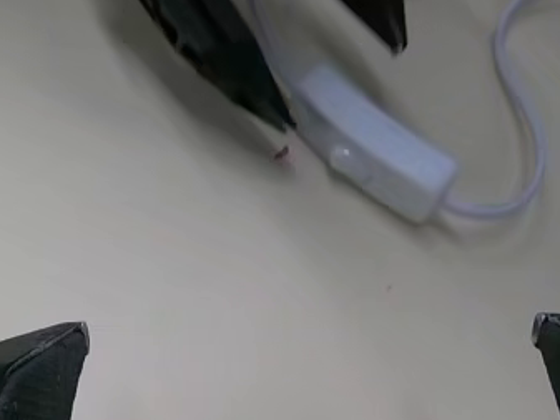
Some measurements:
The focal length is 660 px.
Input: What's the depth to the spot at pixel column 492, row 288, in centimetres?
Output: 21.7 cm
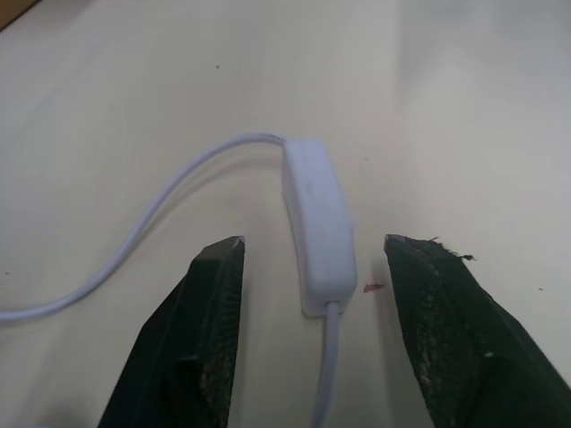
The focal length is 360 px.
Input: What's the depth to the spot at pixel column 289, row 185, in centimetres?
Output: 12.0 cm
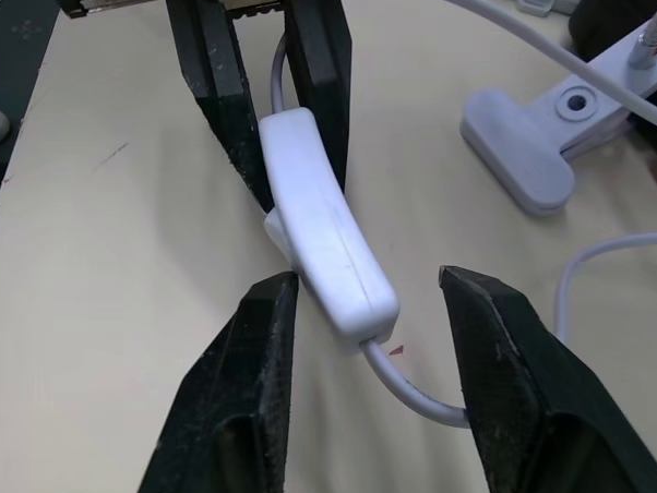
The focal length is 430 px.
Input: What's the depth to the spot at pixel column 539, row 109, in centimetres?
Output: 21.7 cm
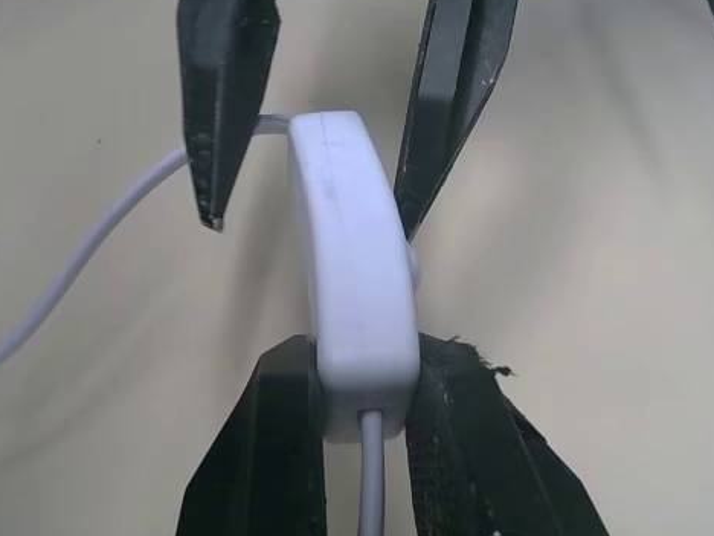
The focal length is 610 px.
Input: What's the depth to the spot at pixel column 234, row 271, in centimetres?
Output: 20.9 cm
